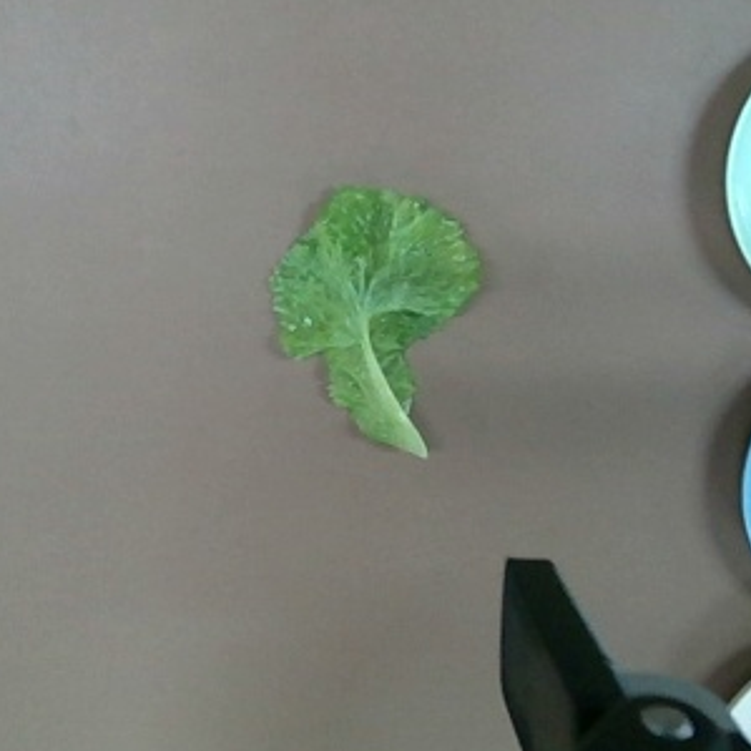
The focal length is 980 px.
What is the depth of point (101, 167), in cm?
61.7
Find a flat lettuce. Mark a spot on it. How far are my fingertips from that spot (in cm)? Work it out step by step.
Where the fingertips would meet: at (215, 614), depth ≈ 16.4 cm
Flat lettuce: at (370, 292), depth ≈ 61.3 cm
Forward = object depth - fingertip depth = 61.3 - 16.4 = 44.9 cm
Right of the fingertips ≈ 6.9 cm
Down from the fingertips ≈ -3.4 cm
Total distance = √(forward² + right² + down²) = √(44.9² + 6.9² + (-3.4)²) = 45.6 cm
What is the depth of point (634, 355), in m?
0.634
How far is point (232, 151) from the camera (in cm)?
61.8
